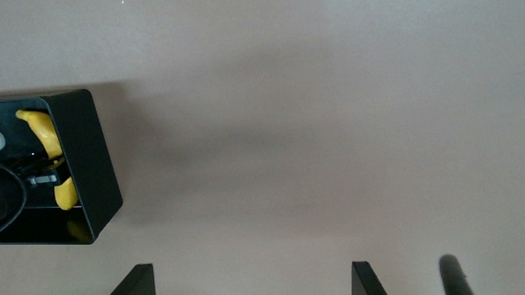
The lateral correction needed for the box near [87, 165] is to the left.
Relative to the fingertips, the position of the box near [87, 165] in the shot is higher.
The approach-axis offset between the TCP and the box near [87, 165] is 13.9 inches.
